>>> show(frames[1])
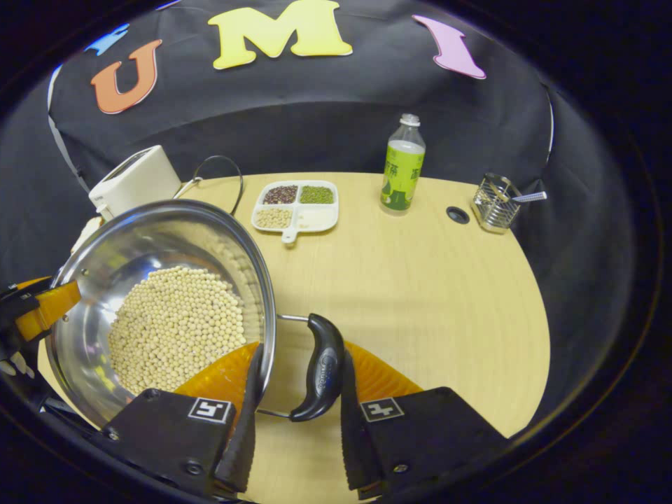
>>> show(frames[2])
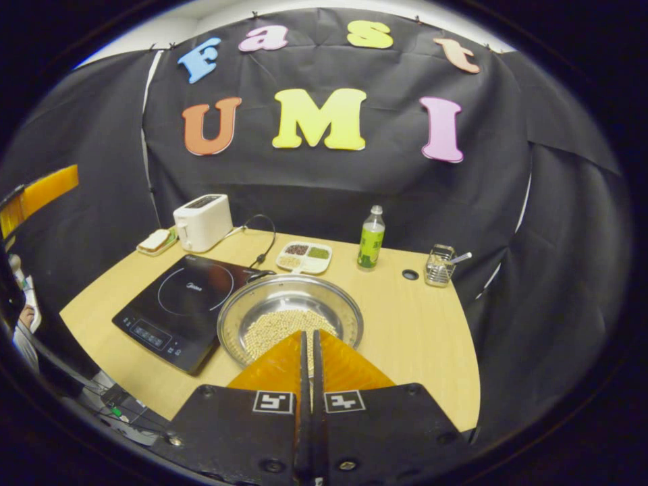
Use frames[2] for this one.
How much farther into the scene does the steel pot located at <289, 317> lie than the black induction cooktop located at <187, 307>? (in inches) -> about 3.5 inches
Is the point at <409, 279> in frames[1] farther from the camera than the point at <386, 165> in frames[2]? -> no
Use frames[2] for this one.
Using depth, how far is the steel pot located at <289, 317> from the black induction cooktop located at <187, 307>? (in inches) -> about 9.2 inches
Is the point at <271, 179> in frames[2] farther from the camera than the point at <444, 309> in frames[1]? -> yes
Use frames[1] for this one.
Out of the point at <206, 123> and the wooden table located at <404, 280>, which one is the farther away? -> the point at <206, 123>
